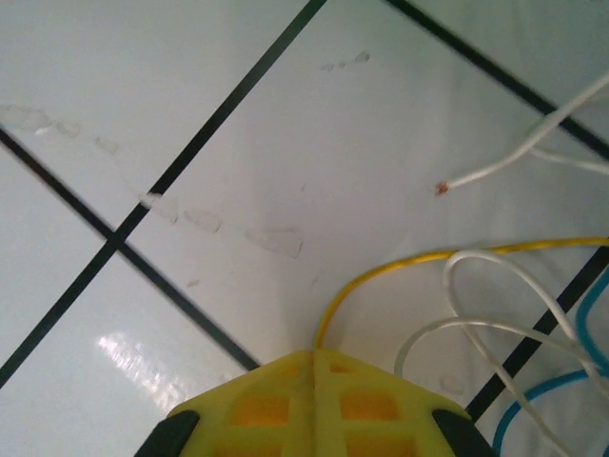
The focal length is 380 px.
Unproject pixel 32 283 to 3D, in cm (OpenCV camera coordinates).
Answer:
(-7.7, 1.4, 10.5)

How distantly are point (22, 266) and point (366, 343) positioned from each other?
9.8cm

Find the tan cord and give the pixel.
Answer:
(400, 267)

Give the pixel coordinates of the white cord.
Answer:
[516, 266]

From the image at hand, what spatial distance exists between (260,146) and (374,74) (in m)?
0.036

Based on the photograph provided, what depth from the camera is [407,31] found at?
0.330 ft

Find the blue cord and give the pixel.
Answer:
(542,390)

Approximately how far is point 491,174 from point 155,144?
0.091 m

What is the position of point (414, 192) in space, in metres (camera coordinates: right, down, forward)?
(0.029, -0.010, 0.097)

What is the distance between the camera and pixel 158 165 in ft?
0.342

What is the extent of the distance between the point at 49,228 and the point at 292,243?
7.0 cm

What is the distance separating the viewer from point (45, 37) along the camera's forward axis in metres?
0.111

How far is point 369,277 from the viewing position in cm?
9.7

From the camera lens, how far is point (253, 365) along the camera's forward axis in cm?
9.8

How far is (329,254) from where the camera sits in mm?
98

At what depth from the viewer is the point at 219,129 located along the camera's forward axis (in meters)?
0.103

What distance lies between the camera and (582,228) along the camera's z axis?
0.305 ft
